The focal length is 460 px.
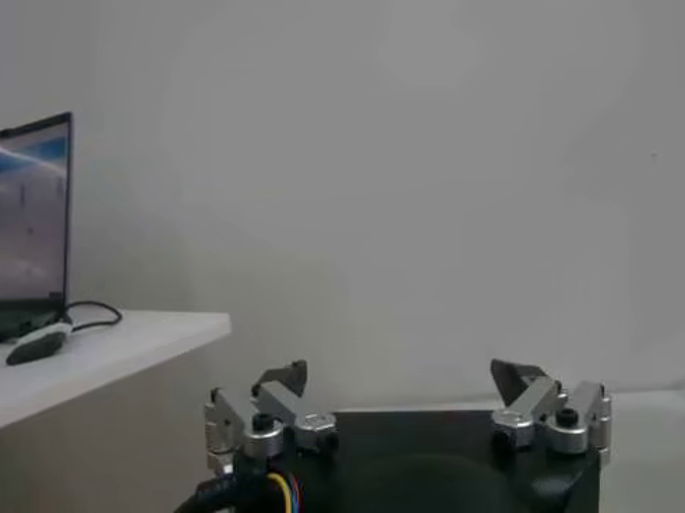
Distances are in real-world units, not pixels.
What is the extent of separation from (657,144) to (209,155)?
636mm

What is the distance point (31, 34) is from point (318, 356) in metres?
0.695

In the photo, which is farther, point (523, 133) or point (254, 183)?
point (254, 183)

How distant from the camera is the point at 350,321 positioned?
0.706 m

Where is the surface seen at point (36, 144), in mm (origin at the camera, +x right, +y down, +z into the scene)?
(-390, -144, 614)

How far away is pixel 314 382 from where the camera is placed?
2.406ft

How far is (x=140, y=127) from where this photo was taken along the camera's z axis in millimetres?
749

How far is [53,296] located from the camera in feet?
1.841

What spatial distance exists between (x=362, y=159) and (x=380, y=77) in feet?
0.383

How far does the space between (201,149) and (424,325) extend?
0.436m

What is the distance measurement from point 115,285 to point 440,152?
577 millimetres

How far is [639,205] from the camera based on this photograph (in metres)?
0.583

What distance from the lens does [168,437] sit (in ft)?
2.671

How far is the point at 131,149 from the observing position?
75.8 cm

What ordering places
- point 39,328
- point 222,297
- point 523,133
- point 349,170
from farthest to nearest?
point 222,297, point 349,170, point 523,133, point 39,328

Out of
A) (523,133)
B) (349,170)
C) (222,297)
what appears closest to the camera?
(523,133)

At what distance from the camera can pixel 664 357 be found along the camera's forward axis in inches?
23.74

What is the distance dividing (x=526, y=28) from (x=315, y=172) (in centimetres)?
34.7

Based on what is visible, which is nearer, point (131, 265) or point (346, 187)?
point (346, 187)

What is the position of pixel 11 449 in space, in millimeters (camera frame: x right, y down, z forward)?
(-620, 363, 900)

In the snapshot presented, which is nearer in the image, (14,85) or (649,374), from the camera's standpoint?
(649,374)

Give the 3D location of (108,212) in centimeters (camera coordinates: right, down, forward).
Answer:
(-38.5, -7.2, 78.3)

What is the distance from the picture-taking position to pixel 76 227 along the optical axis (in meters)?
0.804
